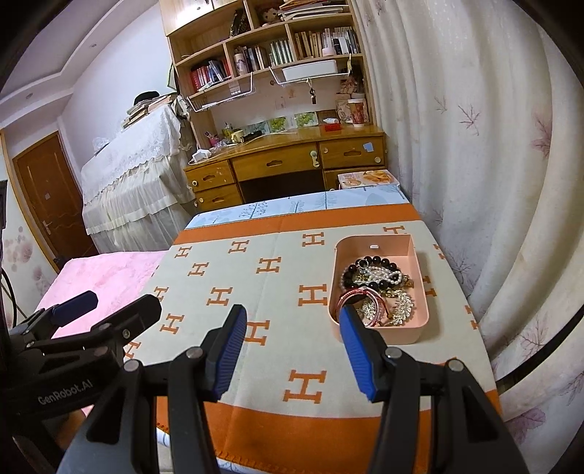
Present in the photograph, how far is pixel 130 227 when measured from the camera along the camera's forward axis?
1.446 m

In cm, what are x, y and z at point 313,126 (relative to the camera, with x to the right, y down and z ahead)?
(14.5, -87.7, 138.4)

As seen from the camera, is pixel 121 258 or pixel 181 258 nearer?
pixel 181 258

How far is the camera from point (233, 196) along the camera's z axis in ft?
4.311

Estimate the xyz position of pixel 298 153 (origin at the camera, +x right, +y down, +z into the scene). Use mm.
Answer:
(30, -513, 1088)

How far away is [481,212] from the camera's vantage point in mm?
338

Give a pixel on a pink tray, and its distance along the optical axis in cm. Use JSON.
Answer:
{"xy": [420, 288], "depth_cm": 26.7}

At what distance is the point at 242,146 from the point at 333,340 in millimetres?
1308

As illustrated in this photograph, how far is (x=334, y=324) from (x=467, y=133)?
422 mm

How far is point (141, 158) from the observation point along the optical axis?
4.033 feet

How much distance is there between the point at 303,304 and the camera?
343 millimetres

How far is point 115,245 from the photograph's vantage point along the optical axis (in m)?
1.604

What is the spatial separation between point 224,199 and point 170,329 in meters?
1.110

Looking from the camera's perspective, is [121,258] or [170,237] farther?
[170,237]

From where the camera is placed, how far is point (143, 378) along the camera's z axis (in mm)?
62

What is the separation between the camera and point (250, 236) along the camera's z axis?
20.97 inches

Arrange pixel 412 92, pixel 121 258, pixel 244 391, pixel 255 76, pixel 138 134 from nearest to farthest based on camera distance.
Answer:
1. pixel 244 391
2. pixel 412 92
3. pixel 121 258
4. pixel 255 76
5. pixel 138 134

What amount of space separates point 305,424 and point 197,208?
146.5 centimetres

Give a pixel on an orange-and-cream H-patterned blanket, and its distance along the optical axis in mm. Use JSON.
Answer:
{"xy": [277, 291], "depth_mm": 377}
